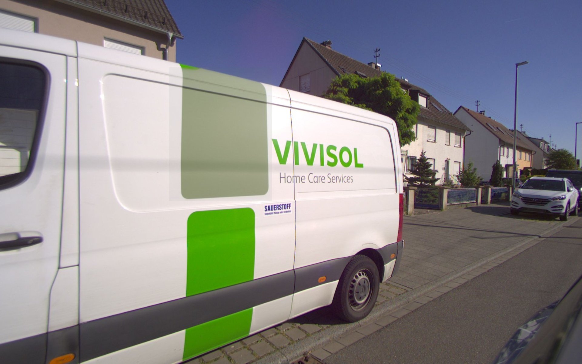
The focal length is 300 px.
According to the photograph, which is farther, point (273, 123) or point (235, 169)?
point (273, 123)

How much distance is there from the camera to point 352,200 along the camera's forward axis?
3.05 meters

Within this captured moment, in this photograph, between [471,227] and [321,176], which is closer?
[321,176]

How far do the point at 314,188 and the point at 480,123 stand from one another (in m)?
44.5

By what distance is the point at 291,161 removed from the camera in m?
2.62

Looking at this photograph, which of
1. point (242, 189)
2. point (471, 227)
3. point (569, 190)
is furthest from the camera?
point (569, 190)

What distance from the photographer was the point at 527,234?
27.3 ft

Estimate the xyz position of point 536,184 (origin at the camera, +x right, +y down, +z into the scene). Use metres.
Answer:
(11.43, 0.28, 13.77)

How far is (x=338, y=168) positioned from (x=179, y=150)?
158 centimetres

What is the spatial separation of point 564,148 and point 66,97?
184 feet

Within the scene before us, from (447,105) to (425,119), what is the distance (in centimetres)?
962

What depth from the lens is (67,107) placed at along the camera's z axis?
5.25ft

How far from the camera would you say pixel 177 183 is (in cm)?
196

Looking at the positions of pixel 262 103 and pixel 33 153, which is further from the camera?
pixel 262 103

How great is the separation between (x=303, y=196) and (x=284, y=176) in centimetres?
28

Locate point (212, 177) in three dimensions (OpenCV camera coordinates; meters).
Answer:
(-0.53, -0.01, 2.15)

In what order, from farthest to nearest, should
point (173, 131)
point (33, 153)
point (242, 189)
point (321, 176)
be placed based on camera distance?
point (321, 176), point (242, 189), point (173, 131), point (33, 153)

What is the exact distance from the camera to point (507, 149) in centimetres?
3900

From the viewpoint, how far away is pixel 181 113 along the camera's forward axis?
6.58 feet

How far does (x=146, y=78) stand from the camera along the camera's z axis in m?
1.88

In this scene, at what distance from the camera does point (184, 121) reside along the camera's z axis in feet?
6.65

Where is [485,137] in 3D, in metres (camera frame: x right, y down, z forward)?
(25.48, -5.10, 38.64)

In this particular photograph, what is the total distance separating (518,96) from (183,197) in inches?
940
